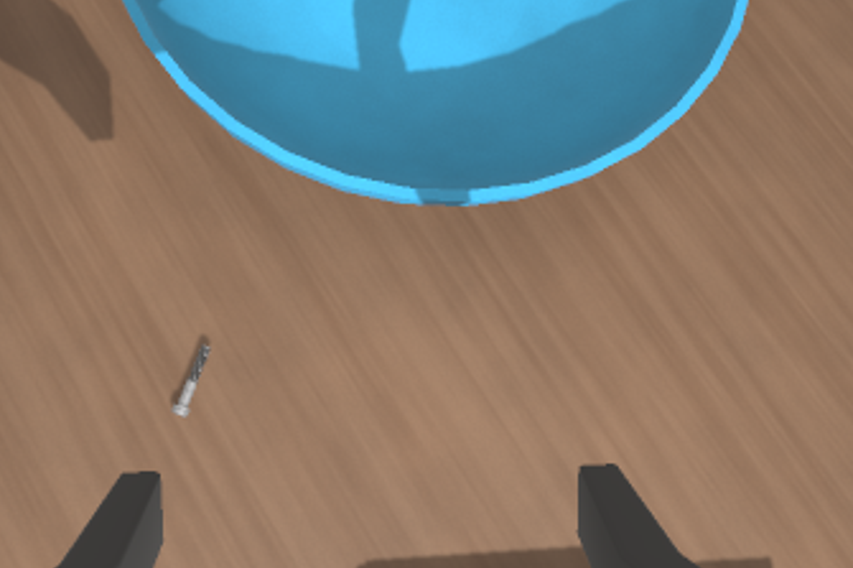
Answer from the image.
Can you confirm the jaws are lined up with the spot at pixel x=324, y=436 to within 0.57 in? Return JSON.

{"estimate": false}

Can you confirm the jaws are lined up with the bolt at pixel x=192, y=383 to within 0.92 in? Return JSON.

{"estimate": false}

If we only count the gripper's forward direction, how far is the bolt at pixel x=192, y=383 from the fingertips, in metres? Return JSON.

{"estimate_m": 0.100}

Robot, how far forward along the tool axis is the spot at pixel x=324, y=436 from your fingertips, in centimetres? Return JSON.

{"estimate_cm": 9.9}

